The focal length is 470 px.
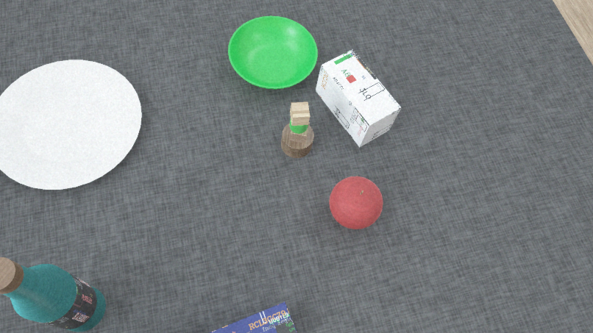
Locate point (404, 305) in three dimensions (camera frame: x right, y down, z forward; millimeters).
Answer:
(152, 196, 660)

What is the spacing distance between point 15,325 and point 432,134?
674 mm

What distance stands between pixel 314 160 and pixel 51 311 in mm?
418

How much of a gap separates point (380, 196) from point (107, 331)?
0.41 meters

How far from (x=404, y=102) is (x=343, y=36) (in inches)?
6.61

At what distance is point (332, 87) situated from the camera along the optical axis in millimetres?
733

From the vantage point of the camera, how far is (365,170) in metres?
0.74

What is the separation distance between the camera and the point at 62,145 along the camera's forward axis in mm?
711

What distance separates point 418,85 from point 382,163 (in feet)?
0.56

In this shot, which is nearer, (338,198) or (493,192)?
(338,198)

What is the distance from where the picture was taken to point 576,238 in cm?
72.5

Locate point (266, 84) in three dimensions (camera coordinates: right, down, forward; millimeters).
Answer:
(-50, -138, 783)

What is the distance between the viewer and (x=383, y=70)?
0.83 meters

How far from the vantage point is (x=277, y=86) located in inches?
30.54

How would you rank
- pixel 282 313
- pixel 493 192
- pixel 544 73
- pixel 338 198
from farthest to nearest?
pixel 544 73 > pixel 493 192 > pixel 338 198 > pixel 282 313

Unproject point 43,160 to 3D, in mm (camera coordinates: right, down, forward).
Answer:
(-384, -9, 697)

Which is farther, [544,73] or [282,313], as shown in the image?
[544,73]

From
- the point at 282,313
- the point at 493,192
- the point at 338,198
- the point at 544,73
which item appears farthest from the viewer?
the point at 544,73

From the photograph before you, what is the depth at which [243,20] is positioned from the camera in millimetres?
846

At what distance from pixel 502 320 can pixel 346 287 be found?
0.22m

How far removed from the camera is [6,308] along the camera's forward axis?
611 mm

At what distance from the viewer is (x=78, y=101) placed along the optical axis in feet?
2.44
